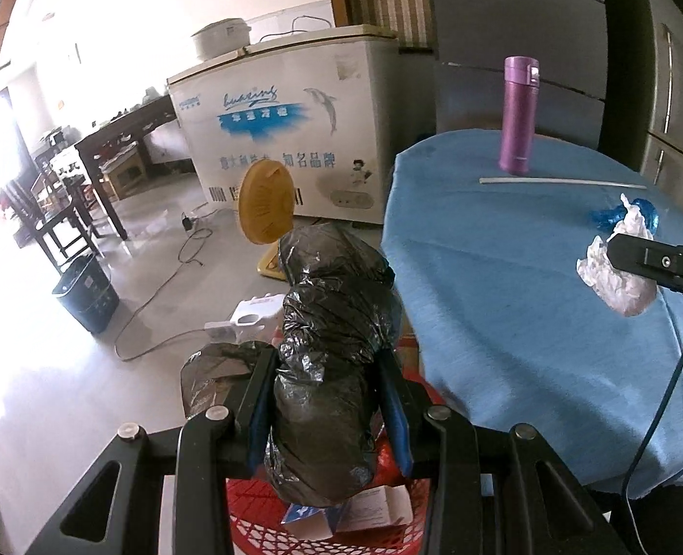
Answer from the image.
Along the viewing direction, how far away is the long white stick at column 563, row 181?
17.3 inches.
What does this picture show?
It shows a black gripper holding a crumpled dark plastic bag over a red basket, inside a room with a cloth-covered table.
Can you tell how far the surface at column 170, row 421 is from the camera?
31.0 inches.
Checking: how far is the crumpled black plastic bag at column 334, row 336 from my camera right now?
4.1 inches.
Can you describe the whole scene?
Indoors, a gripper holds up a dark plastic bag above a red basket, while another black gripper part at the right edge is by some crumpled white material. A table with a blue cloth stands on the right with a purple bottle on it. Behind are a white chest freezer with a dolphin picture, a dark table with chairs, and a cord on the pale floor.
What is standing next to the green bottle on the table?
The bottle on the table is purple, not green, and a thin pale stick lies beside it.
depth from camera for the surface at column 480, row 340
9.6 inches.
